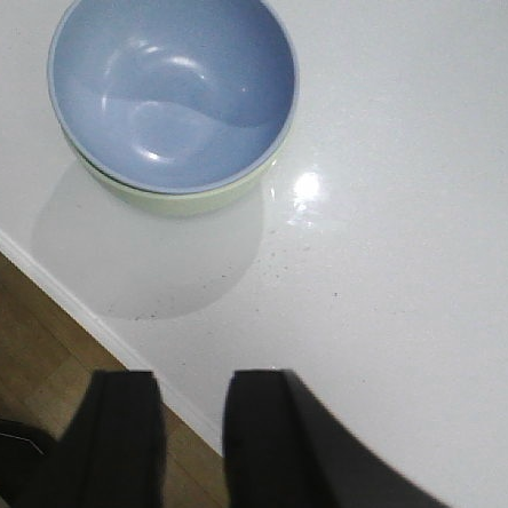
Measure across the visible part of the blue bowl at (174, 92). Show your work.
True size ≈ 13.1 cm
Edge pixels: (50, 97), (295, 97)
Apparent size = 295 - 50 = 245 px
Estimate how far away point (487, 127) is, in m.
0.375
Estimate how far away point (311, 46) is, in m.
0.409
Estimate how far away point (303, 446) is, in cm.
9.0
